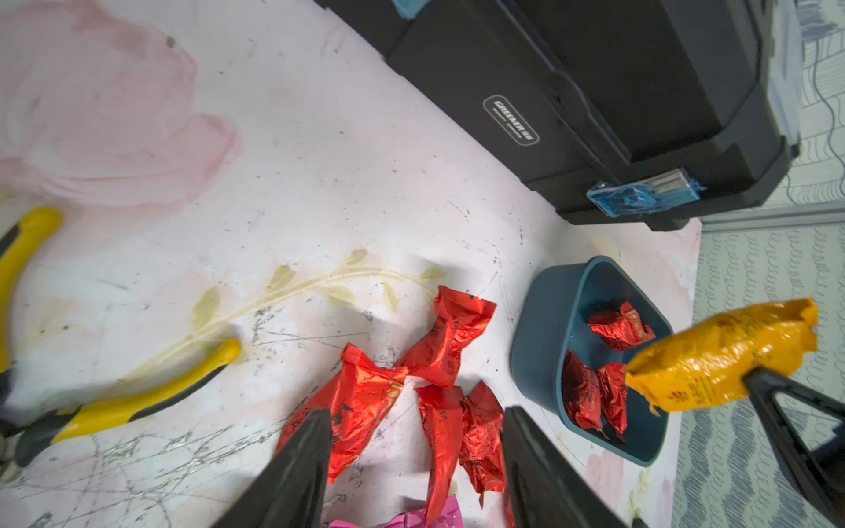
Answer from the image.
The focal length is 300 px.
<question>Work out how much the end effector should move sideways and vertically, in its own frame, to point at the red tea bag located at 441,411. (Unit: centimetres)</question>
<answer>Right by 2.0cm, down by 12.5cm</answer>
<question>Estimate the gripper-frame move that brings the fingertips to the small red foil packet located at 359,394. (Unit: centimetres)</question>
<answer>Left by 3.7cm, down by 7.4cm, forward by 7.2cm</answer>
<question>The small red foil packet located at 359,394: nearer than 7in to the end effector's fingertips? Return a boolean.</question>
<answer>True</answer>
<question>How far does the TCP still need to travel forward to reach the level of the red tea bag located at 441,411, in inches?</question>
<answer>3.9in</answer>
